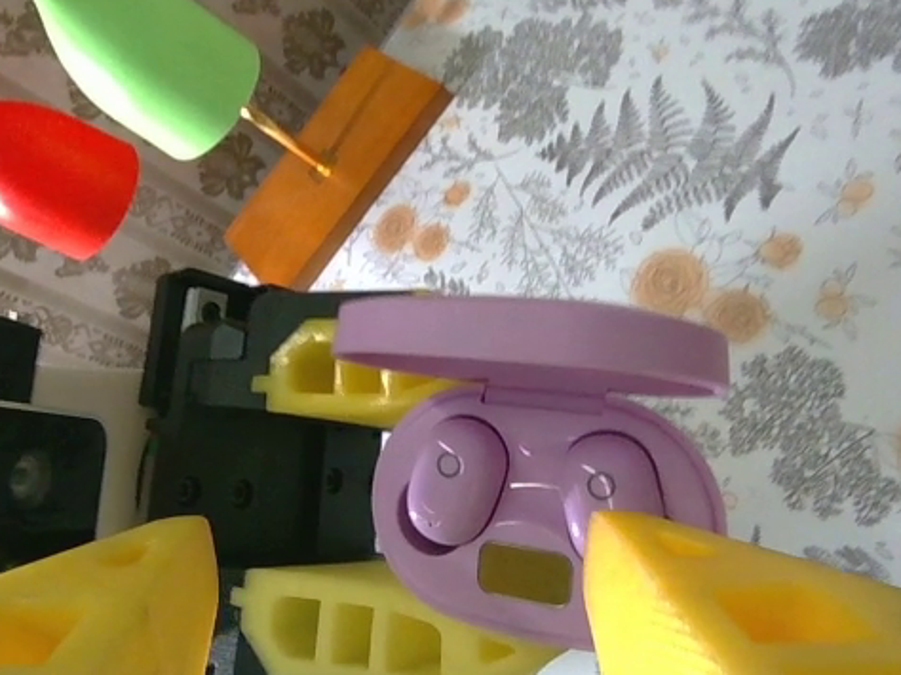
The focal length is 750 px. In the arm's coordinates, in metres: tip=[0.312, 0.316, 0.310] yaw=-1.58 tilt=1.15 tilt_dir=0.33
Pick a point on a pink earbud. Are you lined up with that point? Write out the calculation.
Pink earbud: pixel (459, 472)
Spot straight below the gripper: (538, 593)
Error right in the image ≈ -0.007 m
Error up in the image ≈ 0.019 m
Image right, in the arm's axes = (cos(yaw), sin(yaw)) = (cos(-1.58), sin(-1.58)) = (-0.009, -1.000)
Image up, in the arm's axes = (-sin(yaw), cos(yaw)) = (1.000, -0.009)
Move = error right × image right + error up × image up = -0.007 × (-0.009, -1.000) + 0.019 × (1.000, -0.009) = (0.019, 0.007) m
Goal = tip + move = (0.312, 0.316) + (0.019, 0.007) = (0.331, 0.323) m
Length of the move = √(0.019² + 0.007²) = 0.02025 m
Lined up (within 0.02 m)? 0.02025 ≥ 0.02, so no
